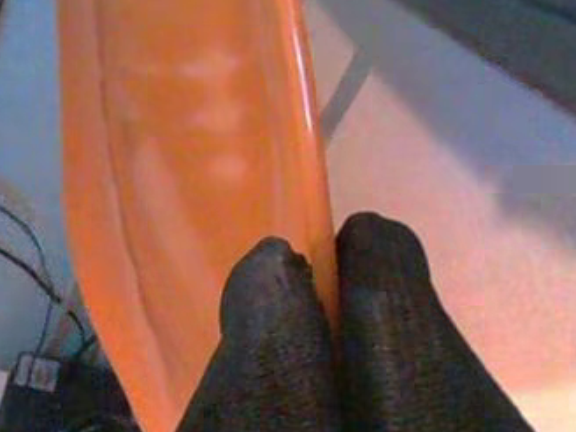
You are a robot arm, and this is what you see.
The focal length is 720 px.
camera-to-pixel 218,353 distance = 0.073m
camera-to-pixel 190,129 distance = 0.181m
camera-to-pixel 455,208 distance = 0.234m
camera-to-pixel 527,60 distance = 0.218m
